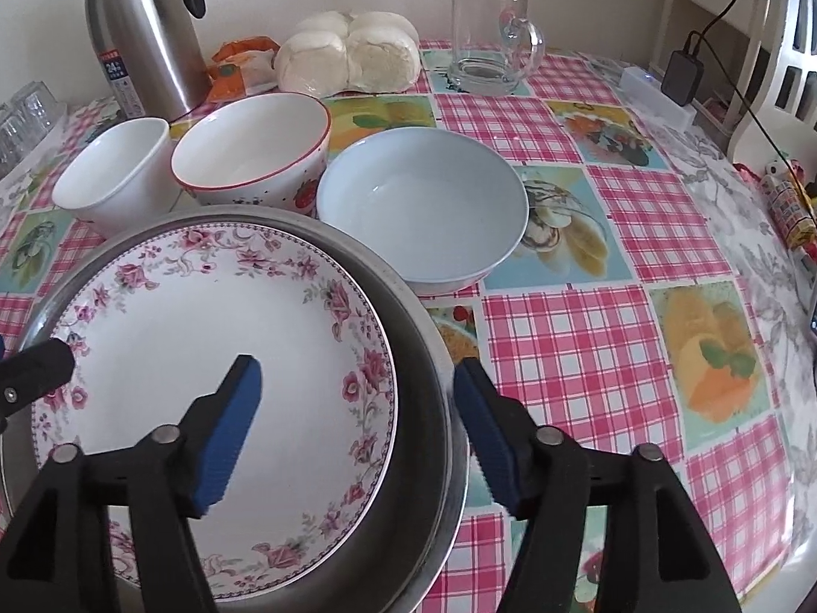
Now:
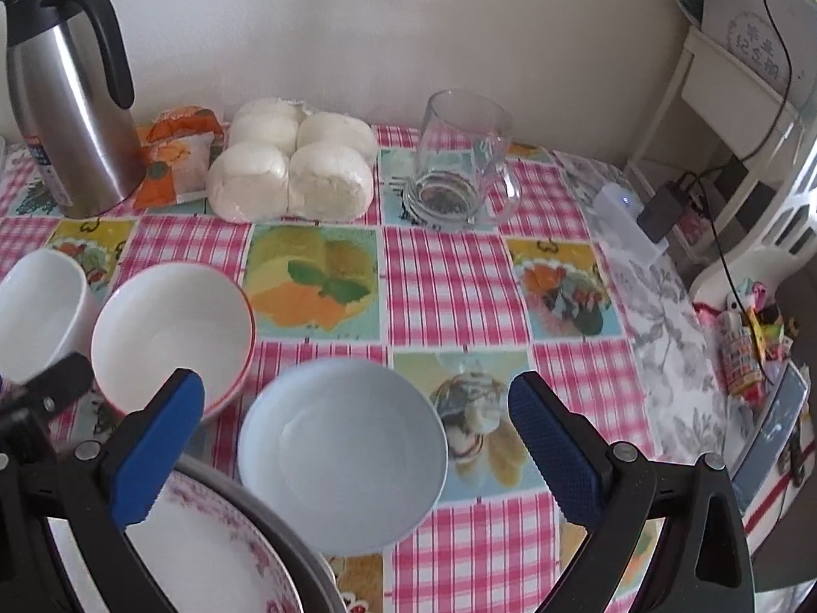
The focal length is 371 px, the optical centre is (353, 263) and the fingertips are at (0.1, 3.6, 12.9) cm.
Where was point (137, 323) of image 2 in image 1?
[223, 147]
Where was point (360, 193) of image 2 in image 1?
[409, 57]
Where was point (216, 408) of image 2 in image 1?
[297, 168]
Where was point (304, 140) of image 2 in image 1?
[355, 28]
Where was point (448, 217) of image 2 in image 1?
[489, 80]
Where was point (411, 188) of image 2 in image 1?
[454, 70]
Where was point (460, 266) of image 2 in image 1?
[507, 114]
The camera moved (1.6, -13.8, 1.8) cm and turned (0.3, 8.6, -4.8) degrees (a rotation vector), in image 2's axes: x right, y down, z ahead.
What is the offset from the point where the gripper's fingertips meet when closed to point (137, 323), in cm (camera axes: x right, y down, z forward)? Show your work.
Same point in image 1: (223, 147)
Lens distortion: too large to triangulate
Depth by eye ≈ 23.4 cm
Right of the camera ≈ -15.7 cm
Down from the camera ≈ 4.4 cm
Offset = (right, down, depth) − fingertips = (-15.7, 4.4, 23.4) − (0.1, 3.6, 12.9) = (-15.8, 0.8, 10.5) cm
Would the fingertips close on that exact spot? no
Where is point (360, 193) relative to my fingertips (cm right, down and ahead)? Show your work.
Same point in image 1: (409, 57)
Lens distortion: too large to triangulate
Depth by eye ≈ 30.9 cm
Right of the camera = (x − centre x) × depth ÷ focal length = (360 − 353) × 30.9 ÷ 371 = 0.6 cm
Down from the camera = (y − centre y) × depth ÷ focal length = (193 − 263) × 30.9 ÷ 371 = -5.8 cm
Offset = (right, down, depth) − fingertips = (0.6, -5.8, 30.9) − (0.1, 3.6, 12.9) = (0.5, -9.4, 18.0) cm
Would the fingertips close on that exact spot? no
